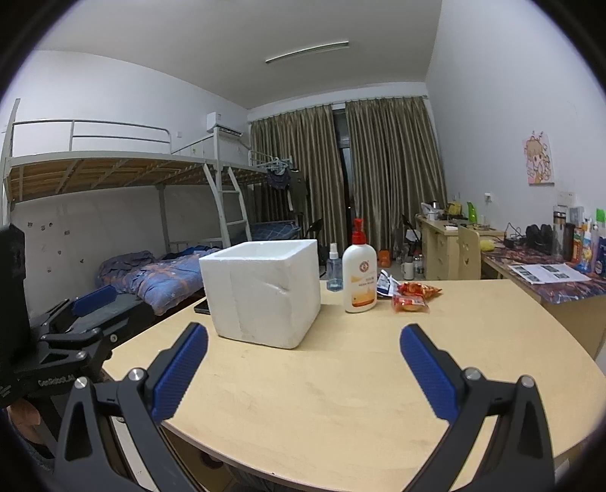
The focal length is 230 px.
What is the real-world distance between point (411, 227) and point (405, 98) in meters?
2.210

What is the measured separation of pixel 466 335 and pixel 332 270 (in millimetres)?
372

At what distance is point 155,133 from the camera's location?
2.079 m

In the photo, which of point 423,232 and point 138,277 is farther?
point 423,232

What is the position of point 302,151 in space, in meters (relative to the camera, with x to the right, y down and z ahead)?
(-0.016, -1.798, 3.654)

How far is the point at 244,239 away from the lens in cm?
323.4

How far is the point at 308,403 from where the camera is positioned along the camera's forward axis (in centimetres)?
24.3

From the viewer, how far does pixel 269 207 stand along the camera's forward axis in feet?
13.427

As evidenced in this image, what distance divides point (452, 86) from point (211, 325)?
306.9 centimetres

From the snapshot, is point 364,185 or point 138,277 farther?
point 364,185

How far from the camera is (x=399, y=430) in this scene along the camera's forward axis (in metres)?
0.180

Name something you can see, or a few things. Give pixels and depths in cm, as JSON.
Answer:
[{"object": "tabletop", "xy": [341, 397], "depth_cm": 24.8}, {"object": "lotion bottle", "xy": [360, 278], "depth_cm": 45.2}]

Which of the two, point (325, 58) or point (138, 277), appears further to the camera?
point (325, 58)

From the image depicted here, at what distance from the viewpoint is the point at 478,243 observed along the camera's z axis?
29.29 inches

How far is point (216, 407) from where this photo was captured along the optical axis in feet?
0.775

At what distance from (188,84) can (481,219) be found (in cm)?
409.7

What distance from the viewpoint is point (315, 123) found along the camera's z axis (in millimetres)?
3465

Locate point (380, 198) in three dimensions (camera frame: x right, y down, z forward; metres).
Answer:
(1.183, -0.915, 3.353)
